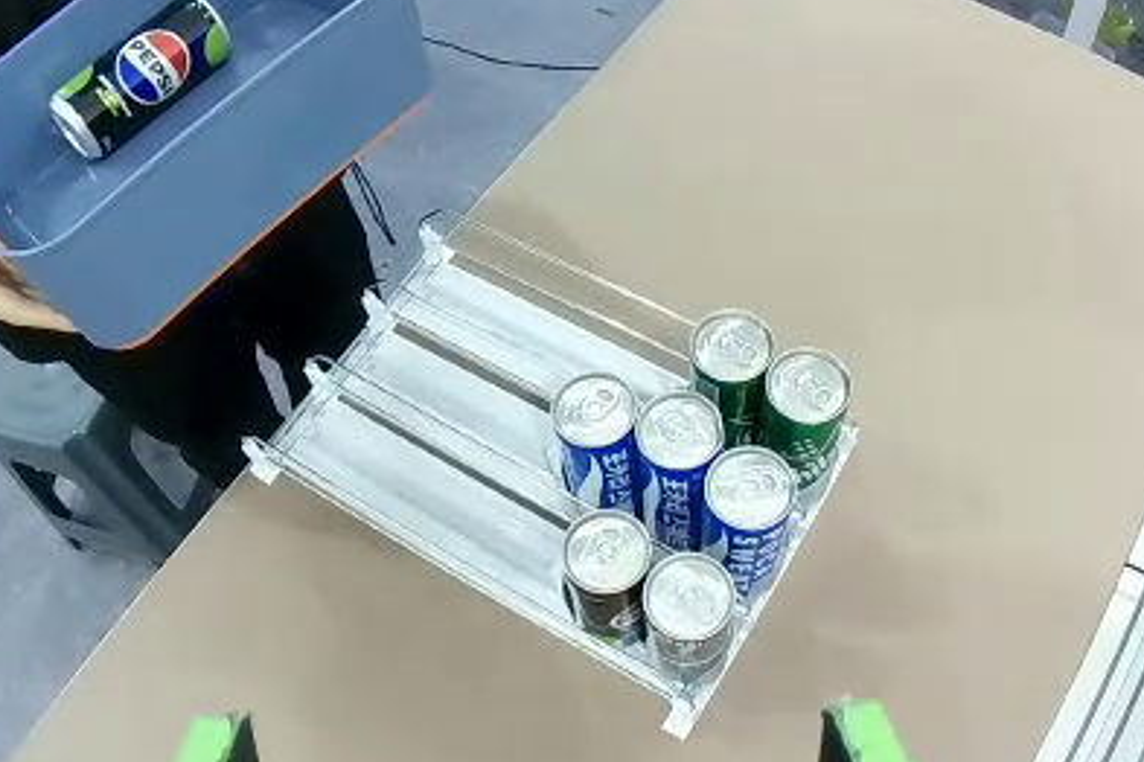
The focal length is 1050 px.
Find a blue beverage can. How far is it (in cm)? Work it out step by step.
Pixel: (592, 411)
Endpoints: (560, 448), (636, 441)
Span in pixels = √((636 − 560)² + (448 − 441)²) = 76 px
Actual span ≈ 4.5 cm
Depth = focal length × actual span / span in pixels = 1050 × 4.5 / 76 = 62.2 cm
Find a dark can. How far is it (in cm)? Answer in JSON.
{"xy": [173, 53], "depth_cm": 59.7}
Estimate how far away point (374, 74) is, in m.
0.612
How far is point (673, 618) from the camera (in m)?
0.568
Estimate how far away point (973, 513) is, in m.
0.702
